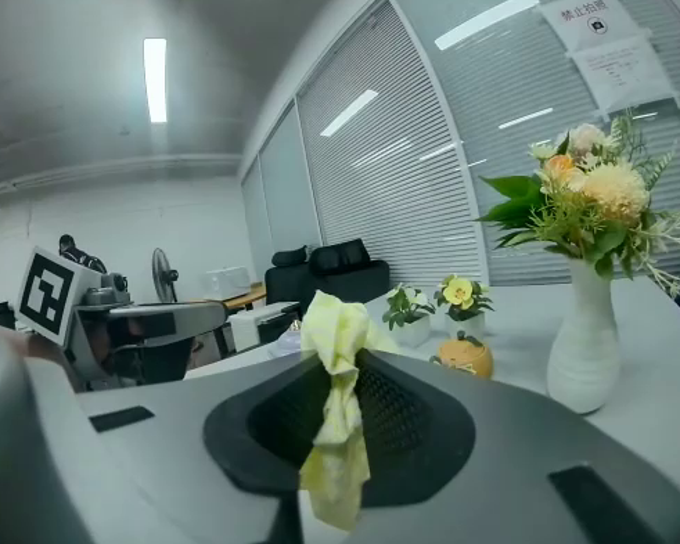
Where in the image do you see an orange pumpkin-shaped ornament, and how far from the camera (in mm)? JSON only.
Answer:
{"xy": [467, 359], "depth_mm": 288}

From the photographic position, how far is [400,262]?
1054 millimetres

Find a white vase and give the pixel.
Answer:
(582,343)

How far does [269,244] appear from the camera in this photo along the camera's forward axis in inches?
100.50

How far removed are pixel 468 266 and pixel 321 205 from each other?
3.585 feet

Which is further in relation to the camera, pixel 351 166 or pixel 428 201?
pixel 351 166

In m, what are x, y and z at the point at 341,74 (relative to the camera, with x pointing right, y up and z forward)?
(0.006, 1.299, 1.026)

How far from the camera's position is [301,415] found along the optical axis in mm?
86

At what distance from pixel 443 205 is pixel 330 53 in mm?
1386

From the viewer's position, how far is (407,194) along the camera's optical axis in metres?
0.93

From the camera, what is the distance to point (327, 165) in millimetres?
1346

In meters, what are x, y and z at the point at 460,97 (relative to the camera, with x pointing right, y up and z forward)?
(0.486, 0.684, 0.593)

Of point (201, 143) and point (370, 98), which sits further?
point (201, 143)

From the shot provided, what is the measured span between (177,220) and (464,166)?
143.67 inches

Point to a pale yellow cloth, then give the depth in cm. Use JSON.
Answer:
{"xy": [337, 427], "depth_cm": 10.1}

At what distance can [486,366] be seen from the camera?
11.14 inches

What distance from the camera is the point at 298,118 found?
1.49m

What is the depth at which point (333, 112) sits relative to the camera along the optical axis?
3.860 feet

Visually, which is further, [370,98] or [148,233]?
[148,233]

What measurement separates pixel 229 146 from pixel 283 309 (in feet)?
10.14
